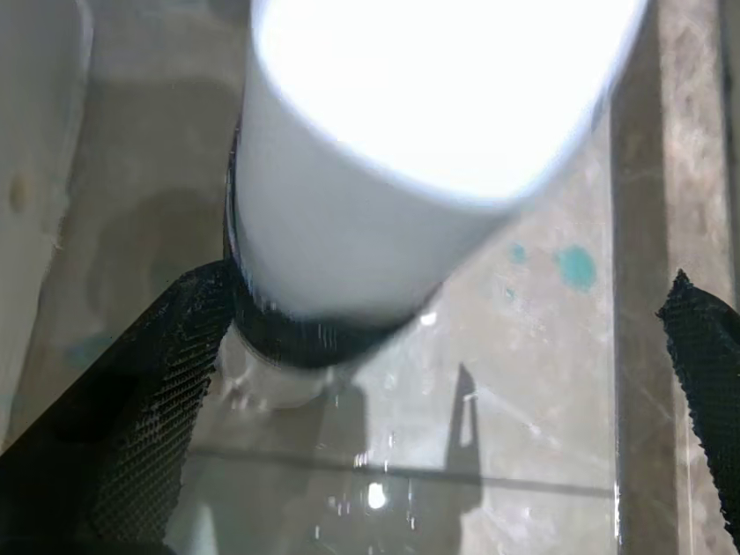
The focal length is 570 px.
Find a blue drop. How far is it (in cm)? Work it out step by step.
Location: (577, 266)
Edge pixels: (569, 246), (585, 291)
Size in pixels = √((585 - 569)² + (291 - 246)²) = 48 px
Actual size ≈ 3.0 cm
Depth = focal length · actual size / size in pixels = 570 · 3.0 / 48 = 35.6 cm
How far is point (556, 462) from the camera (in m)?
0.31
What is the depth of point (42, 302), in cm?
28.2
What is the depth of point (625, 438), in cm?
32.9
